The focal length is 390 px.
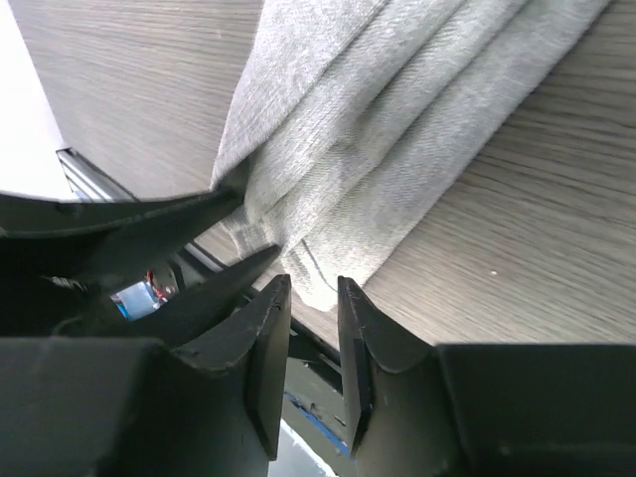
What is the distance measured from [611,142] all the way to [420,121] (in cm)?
5.2

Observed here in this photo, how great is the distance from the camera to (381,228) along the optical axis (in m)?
0.157

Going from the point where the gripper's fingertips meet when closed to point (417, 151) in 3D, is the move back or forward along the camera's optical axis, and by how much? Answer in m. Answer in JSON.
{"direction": "back", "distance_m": 0.019}

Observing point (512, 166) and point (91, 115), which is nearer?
point (512, 166)

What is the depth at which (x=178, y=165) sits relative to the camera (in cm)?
30.8

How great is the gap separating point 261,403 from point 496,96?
0.100 meters

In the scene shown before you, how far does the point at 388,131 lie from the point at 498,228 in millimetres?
51

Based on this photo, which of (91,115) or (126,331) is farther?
(91,115)

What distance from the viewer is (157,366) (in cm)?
3.6

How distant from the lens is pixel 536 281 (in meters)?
0.132

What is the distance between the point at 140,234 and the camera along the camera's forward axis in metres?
0.161

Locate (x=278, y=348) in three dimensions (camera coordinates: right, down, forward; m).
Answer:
(-0.011, 0.029, 0.102)

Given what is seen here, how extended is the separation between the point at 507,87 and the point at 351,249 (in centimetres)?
9.0

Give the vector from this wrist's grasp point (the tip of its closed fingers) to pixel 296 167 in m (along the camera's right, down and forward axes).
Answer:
(-0.006, -0.046, 0.005)

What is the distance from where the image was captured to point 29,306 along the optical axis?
0.423 feet

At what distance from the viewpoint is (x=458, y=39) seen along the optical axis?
0.104 meters

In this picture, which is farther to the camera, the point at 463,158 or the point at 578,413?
the point at 463,158

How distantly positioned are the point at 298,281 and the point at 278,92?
0.100m

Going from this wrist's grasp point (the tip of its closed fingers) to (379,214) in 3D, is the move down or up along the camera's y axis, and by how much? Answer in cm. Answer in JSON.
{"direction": "up", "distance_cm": 2.7}

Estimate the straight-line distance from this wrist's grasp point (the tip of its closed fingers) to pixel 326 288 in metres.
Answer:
0.048

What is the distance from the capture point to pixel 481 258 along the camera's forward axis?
144 millimetres

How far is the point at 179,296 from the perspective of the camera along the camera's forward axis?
147 millimetres

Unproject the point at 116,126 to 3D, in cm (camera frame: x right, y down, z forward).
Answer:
(-19.9, -10.9, 37.8)

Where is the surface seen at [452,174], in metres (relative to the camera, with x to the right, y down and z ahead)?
(0.045, -0.021, 0.130)

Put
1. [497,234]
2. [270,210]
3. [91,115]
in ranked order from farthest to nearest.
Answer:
1. [91,115]
2. [270,210]
3. [497,234]

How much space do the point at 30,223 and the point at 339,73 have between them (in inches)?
4.40

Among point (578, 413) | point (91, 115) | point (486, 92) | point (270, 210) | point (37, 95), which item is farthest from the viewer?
point (37, 95)
